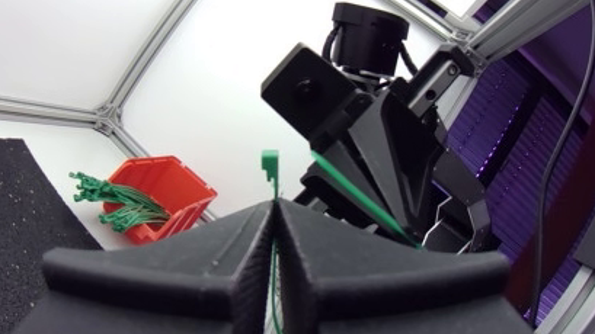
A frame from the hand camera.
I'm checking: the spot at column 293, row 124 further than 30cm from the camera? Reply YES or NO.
NO
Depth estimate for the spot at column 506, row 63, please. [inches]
Somewhere near 91.3in.
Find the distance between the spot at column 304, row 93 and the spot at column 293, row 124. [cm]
Somewhere around 2.1cm.
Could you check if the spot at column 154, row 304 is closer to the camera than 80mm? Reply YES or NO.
YES
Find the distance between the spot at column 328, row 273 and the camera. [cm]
The spot at column 328, row 273 sits about 4.7cm away.
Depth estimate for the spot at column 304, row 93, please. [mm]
199mm.
